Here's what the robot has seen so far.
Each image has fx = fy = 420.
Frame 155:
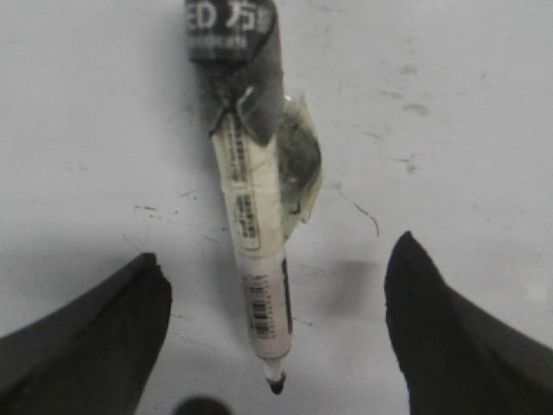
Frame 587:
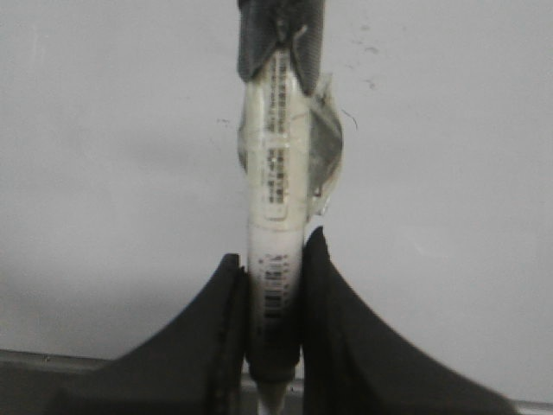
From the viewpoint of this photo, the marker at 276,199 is 10.3 cm away.
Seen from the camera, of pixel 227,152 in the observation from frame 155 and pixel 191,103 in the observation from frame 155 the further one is pixel 191,103 in the observation from frame 155.
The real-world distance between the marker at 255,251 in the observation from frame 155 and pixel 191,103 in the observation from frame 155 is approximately 4.9 cm.
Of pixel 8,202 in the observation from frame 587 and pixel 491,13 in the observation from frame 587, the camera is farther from pixel 8,202 in the observation from frame 587.
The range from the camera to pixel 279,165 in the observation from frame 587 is 10.0 cm.
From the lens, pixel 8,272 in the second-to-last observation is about 15.7 cm away.
